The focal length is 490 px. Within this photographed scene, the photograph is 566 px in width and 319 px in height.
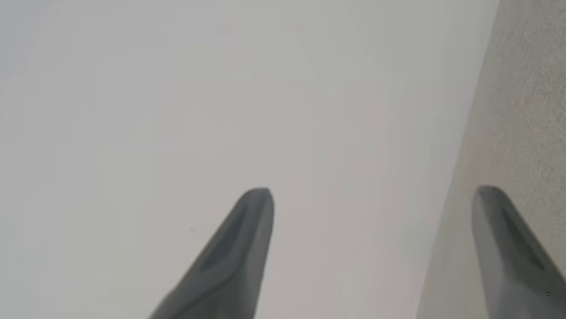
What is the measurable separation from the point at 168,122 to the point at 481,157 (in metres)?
0.443

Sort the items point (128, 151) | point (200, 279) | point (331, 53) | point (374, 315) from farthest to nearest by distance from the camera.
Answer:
point (374, 315), point (128, 151), point (331, 53), point (200, 279)

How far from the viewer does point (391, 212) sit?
72.8 cm

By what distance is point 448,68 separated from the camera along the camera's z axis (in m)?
0.585

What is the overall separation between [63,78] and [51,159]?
13.0 cm

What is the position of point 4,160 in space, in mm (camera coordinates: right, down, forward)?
(-377, -1, 742)

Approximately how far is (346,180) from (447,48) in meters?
0.239

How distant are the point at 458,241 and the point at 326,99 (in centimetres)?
27.9

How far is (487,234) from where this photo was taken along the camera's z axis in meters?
0.090

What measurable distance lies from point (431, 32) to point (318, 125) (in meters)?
0.194

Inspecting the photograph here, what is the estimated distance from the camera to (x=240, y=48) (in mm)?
614

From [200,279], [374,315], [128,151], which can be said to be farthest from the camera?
[374,315]

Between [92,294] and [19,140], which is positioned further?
[92,294]

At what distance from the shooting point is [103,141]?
704 millimetres

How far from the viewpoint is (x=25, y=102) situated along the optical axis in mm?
676

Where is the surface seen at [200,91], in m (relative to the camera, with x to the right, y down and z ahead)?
(-0.104, -0.087, 0.655)

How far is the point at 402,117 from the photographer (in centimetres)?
63.7

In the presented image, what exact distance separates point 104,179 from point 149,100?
146 mm

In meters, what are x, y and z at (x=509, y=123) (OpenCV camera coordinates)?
(0.148, -0.022, 0.303)

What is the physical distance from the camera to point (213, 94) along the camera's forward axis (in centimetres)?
65.6

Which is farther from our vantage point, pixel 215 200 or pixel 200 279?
pixel 215 200

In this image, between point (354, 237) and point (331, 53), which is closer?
point (331, 53)

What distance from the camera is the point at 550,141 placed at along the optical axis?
0.243m
